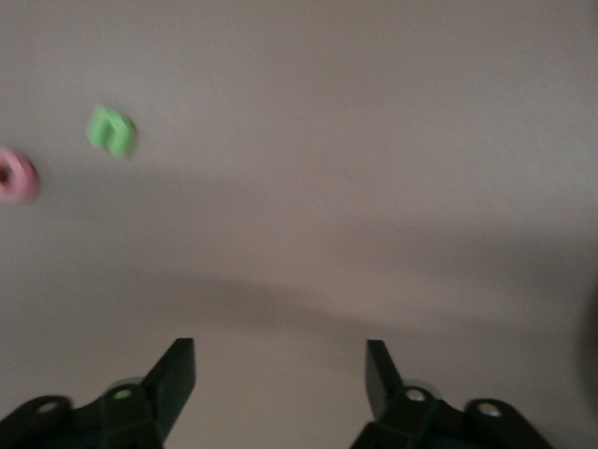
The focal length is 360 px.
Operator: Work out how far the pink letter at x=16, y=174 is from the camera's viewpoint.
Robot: 242 mm
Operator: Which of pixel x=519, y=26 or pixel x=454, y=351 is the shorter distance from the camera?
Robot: Pixel x=519, y=26
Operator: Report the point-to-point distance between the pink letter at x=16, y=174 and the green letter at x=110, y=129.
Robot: 72 mm
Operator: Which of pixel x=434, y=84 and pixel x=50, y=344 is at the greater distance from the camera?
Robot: Pixel x=50, y=344
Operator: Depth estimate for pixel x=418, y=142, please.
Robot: 225 mm
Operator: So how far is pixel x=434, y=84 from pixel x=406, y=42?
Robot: 30 mm
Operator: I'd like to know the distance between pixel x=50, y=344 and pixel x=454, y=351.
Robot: 293 mm
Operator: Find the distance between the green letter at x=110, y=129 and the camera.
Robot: 238 mm
